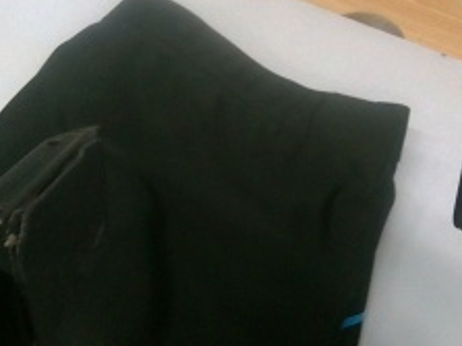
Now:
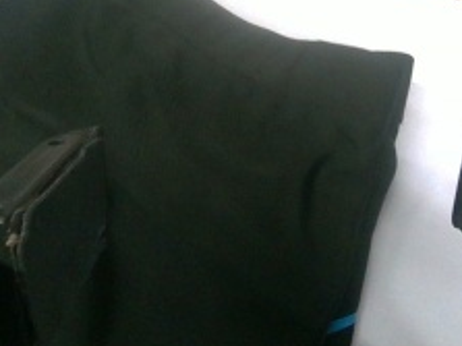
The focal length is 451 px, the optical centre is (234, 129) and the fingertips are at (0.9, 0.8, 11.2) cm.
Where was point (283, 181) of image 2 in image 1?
[305, 206]
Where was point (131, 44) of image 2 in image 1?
[179, 88]
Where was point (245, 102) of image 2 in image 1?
[274, 140]
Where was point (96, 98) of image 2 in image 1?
[152, 134]
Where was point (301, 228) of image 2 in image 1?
[319, 244]
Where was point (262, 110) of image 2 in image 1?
[288, 147]
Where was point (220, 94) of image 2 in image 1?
[254, 132]
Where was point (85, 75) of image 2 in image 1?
[141, 113]
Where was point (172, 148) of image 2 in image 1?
[214, 177]
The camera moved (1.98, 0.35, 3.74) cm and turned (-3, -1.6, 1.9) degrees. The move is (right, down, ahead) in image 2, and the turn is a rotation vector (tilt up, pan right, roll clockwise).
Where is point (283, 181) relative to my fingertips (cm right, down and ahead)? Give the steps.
Same point in image 1: (305, 206)
Lens distortion: small
Corrected for the turn = (305, 206) rotated by (3, 1.6, -1.9) degrees = (320, 180)
Disparity in x = 320 - 283 = 37 px
Pixels from centre = 320 - 234 = 86 px
Depth = (focal length * move right - pixels from centre * move ahead) / disparity = (451 * 1.98 - 86 * 3.74) / 37 = (892.98 - 321.64) / 37 = 571.34 / 37 = 15.4 cm
Right of the camera = (x - centre x) * depth / focal length = (283 - 234) * 15.4 / 451 = 1.7 cm
Down from the camera = (y - centre y) * depth / focal length = (181 - 129) * 15.4 / 451 = 1.8 cm
From the fingertips = (right, down, depth) - fingertips = (1.7, 1.8, 15.4) - (0.9, 0.8, 11.2) = (0.8, 1.0, 4.2) cm
If I closed now, would that point be between the fingertips? no
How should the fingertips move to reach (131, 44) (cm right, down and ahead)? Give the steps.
Same point in image 1: (179, 88)
Lens distortion: small
Corrected for the turn = (179, 88) rotated by (3, 1.6, -1.9) degrees = (190, 66)
Disparity in x = 190 - 131 = 59 px
Pixels from centre = 190 - 234 = -44 px
Depth = (focal length * move right - pixels from centre * move ahead) / disparity = (451 * 1.98 - (-44) * 3.74) / 59 = (892.98 - (-164.56)) / 59 = 1057.54 / 59 = 17.9 cm
Right of the camera = (x - centre x) * depth / focal length = (131 - 234) * 17.9 / 451 = -4.1 cm
Down from the camera = (y - centre y) * depth / focal length = (44 - 129) * 17.9 / 451 = -3.4 cm
From the fingertips = (right, down, depth) - fingertips = (-4.1, -3.4, 17.9) - (0.9, 0.8, 11.2) = (-5.0, -4.2, 6.7) cm
If I closed now, would that point be between the fingertips? no
